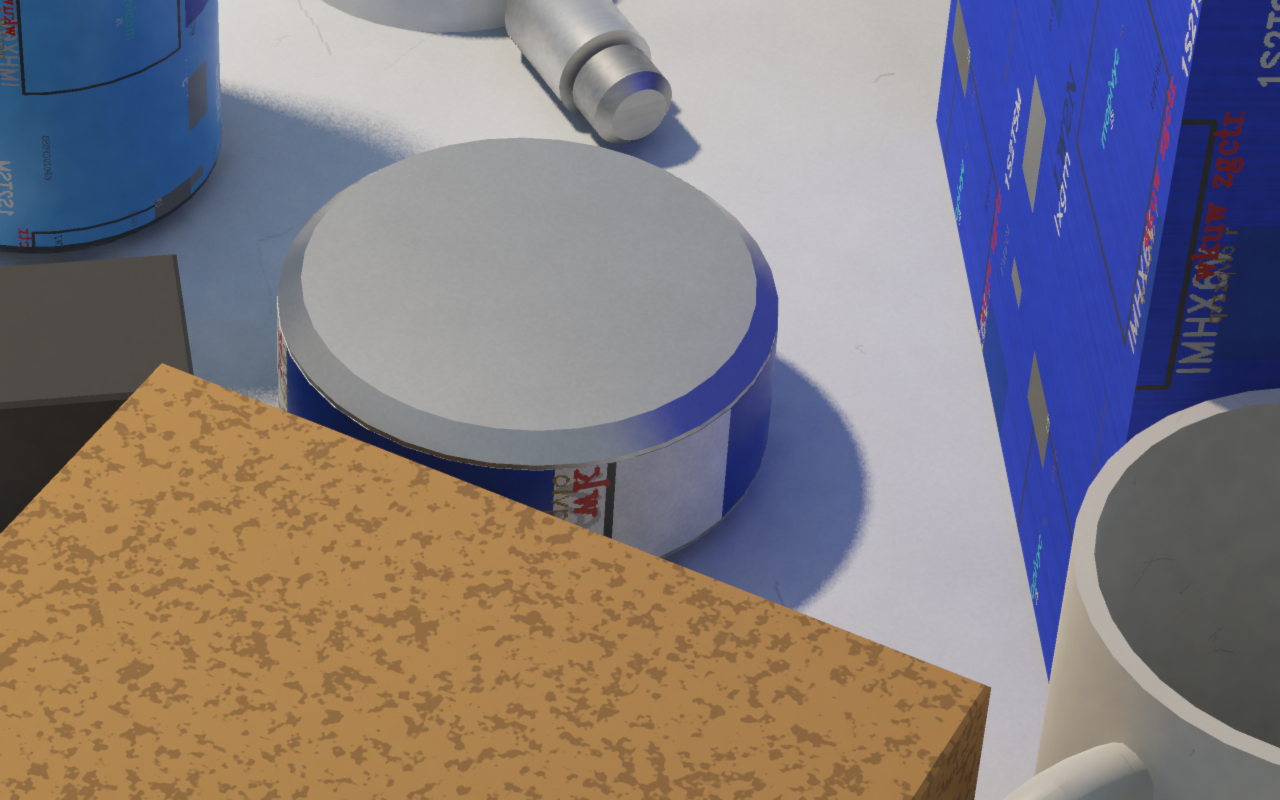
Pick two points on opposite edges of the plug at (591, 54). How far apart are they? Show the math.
Real span ~ 1.9 cm
Endpoints: (551, 87), (630, 24)
Span in pixels = sqrt((630 - 551)**2 + (87 - 24)**2) = 101 px
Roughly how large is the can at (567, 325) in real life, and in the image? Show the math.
Real span ~ 8.5 cm
Endpoints: (306, 224), (770, 405)
Span in pixels = sqrt((770 - 306)**2 + (405 - 224)**2) = 498 px
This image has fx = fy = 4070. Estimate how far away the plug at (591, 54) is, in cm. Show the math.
Distance = focal length * real span / span in pixels = 4070 * 1.9 / 101 = 76.6 cm
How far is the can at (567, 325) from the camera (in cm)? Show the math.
Distance = focal length * real span / span in pixels = 4070 * 8.5 / 498 = 69.5 cm
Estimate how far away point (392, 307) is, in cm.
68.0
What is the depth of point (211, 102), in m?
0.74
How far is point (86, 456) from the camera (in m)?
0.64
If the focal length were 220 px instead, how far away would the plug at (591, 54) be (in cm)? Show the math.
Distance = focal length * real span / span in pixels = 220 * 1.9 / 101 = 4.1 cm
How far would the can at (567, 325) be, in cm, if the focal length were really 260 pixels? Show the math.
Distance = focal length * real span / span in pixels = 260 * 8.5 / 498 = 4.4 cm
